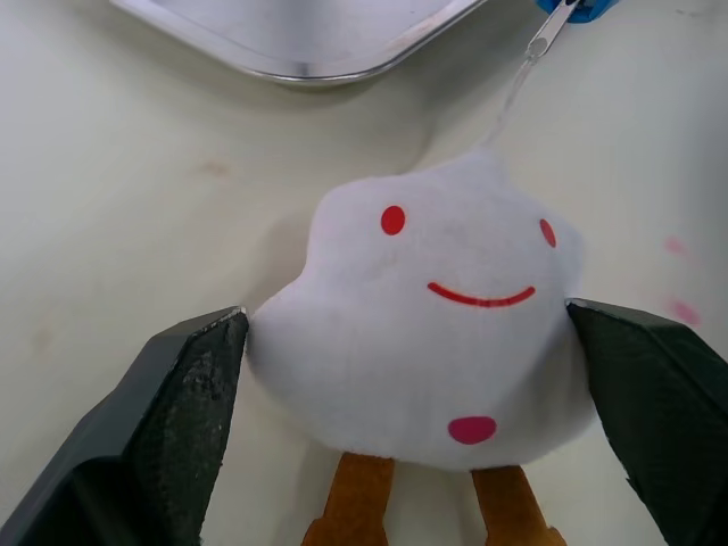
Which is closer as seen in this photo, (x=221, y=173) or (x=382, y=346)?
(x=382, y=346)

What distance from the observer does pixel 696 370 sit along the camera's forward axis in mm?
66

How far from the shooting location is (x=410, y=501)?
10.3cm

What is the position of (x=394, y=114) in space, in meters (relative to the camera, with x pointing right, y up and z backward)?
(0.012, 0.067, -0.193)

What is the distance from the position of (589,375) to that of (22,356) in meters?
0.14

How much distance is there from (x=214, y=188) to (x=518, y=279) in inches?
4.43

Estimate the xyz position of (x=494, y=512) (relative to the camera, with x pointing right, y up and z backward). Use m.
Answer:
(0.029, -0.054, -0.098)

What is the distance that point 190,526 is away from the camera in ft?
0.23

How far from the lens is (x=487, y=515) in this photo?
0.325 ft

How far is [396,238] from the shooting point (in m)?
0.10

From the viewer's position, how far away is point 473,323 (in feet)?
0.30

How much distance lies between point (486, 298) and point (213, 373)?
0.06 meters

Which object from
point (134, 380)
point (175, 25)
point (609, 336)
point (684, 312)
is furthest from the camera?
point (175, 25)

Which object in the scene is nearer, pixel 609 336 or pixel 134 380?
pixel 134 380

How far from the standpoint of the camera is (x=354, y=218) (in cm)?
10.8

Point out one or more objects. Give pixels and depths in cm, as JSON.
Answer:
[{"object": "white cloud-shaped charm", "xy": [454, 284], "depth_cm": 9.4}]

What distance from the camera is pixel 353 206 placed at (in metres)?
0.11

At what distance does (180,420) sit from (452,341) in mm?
52
